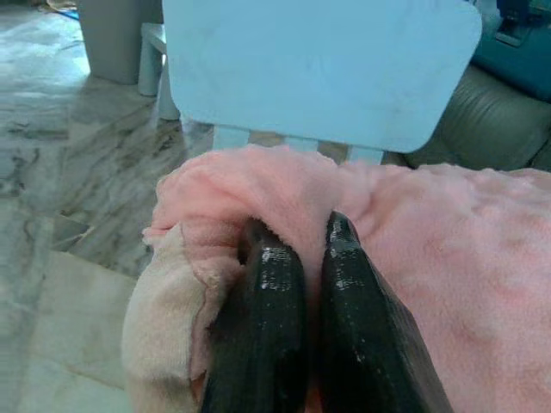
Q: Find the distance between the surface at <198, 54> and the camera. Report lengths in centimeters. No need to be exact.
A: 40 cm
Q: Which one is farther, camera-wise: the surface at <99, 193> or the surface at <164, 115>?
A: the surface at <164, 115>
Q: Is the gap between the camera and the surface at <36, 213> smaller than 50 cm?
A: no
Q: Which of these is closer to the viewer: the surface at <15, 309> or the surface at <476, 202>?
A: the surface at <476, 202>
Q: The surface at <400, 200> is how far from the camera in centimeters? No need to be exact.
A: 14 cm
